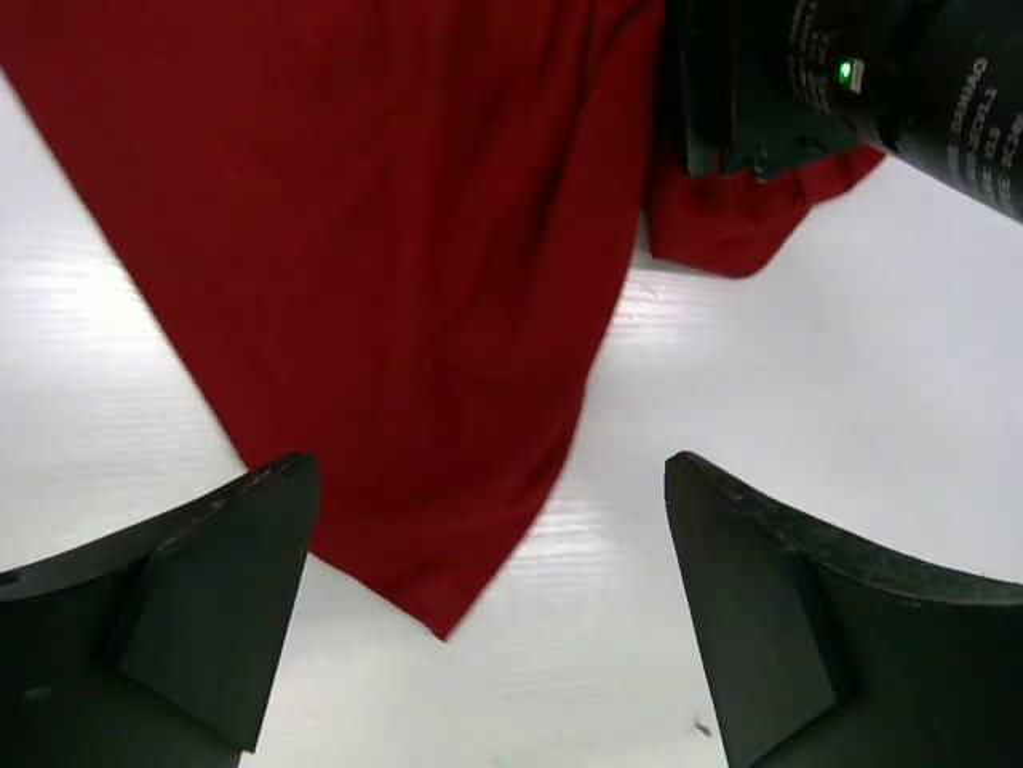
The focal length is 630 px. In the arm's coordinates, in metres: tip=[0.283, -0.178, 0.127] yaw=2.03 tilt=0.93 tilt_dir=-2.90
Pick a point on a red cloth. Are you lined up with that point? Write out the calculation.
Red cloth: at (368, 204)
Spot straight below the gripper: (425, 435)
Offset right in the picture ≈ -0.023 m
Offset up in the picture ≈ 0.091 m
Picture right, in the arm's axes = (cos(yaw), sin(yaw)) = (cos(2.03), sin(2.03)) = (-0.443, 0.896)
Picture up, in the arm's axes = (-sin(yaw), cos(yaw)) = (-0.896, -0.443)
Move = offset right × picture right + offset up × picture up = -0.023 × (-0.443, 0.896) + 0.091 × (-0.896, -0.443) = (-0.071, -0.061) m
New position = tip + move = (0.283, -0.178) + (-0.071, -0.061) = (0.212, -0.239) m
Distance to move = √((-0.071)² + (-0.061)²) = 0.094 m
Lined up (within 0.02 m)? 0.094 ≥ 0.02, so no
